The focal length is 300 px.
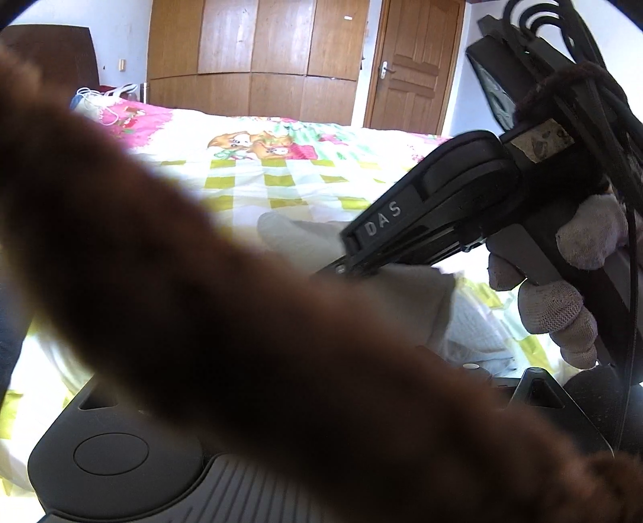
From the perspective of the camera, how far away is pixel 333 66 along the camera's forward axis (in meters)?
1.91

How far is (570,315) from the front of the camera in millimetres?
87

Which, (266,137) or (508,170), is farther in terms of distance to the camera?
(266,137)

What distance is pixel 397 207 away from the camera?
0.349 feet

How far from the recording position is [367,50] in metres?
2.26

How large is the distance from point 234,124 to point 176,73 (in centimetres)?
147.3

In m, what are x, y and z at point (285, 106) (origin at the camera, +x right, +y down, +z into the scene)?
(-0.281, -1.327, 2.054)

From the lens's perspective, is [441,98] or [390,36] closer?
[390,36]

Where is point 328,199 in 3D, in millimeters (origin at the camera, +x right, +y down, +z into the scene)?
(10, -123, 466)

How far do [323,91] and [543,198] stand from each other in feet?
7.90

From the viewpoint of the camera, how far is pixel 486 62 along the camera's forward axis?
0.09 m

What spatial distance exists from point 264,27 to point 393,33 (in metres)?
1.36

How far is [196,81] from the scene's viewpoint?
1.78m

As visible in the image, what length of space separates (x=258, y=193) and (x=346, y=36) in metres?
2.16

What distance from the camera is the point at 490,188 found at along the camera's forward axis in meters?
0.09

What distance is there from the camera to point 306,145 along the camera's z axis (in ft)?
2.56

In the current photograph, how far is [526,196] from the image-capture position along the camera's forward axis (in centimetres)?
9.2

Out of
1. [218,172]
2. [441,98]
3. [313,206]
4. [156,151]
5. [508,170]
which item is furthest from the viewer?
[441,98]

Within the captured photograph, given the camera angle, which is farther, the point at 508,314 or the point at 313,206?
the point at 313,206

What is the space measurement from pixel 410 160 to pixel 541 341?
0.65 meters

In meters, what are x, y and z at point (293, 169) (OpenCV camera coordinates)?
(-0.058, -0.219, 0.587)

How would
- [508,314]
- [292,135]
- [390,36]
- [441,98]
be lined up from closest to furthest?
[508,314]
[292,135]
[390,36]
[441,98]

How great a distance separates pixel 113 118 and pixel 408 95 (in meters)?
2.76
